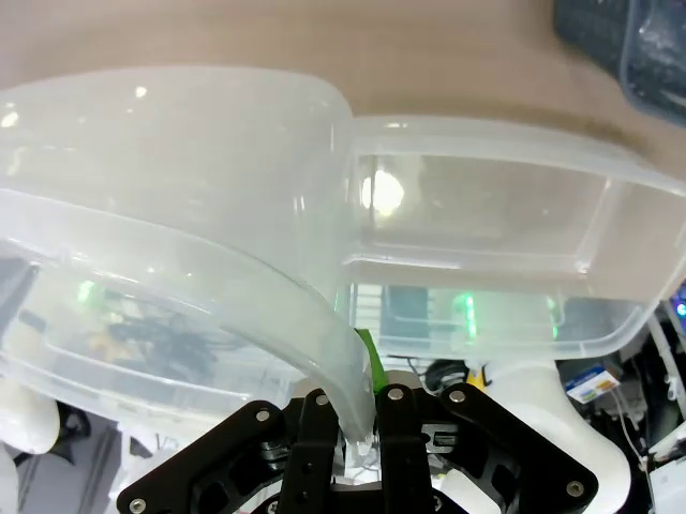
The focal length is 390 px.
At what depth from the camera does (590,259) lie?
382mm

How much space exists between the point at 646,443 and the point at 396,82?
5.961 feet

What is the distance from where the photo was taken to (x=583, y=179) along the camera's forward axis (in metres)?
0.32

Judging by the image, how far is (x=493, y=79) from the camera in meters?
0.27

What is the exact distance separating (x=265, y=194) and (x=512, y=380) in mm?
385

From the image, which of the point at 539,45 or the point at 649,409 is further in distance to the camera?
the point at 649,409

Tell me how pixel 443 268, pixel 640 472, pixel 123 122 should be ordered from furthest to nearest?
pixel 640 472
pixel 443 268
pixel 123 122

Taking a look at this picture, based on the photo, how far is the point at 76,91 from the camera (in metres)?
0.28

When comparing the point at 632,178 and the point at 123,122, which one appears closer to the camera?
the point at 632,178

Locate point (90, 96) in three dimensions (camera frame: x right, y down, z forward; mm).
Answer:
(-232, -154, 280)

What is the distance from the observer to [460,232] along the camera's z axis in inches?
14.86

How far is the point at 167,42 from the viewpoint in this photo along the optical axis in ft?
0.87

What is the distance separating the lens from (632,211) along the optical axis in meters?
0.33

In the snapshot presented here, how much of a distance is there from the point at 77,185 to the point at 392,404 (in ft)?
1.21

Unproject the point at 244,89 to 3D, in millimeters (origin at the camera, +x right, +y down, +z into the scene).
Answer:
(-77, -138, 279)

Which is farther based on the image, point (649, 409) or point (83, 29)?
point (649, 409)

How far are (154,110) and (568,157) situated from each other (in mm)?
320

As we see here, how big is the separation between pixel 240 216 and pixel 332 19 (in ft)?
0.59

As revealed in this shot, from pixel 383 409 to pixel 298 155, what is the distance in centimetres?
24.4

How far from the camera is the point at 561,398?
16.85 inches

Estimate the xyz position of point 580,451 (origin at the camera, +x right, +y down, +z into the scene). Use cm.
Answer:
(28.3, 22.3, 36.7)

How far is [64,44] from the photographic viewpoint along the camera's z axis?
0.844ft

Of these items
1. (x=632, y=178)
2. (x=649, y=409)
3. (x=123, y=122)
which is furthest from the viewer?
(x=649, y=409)
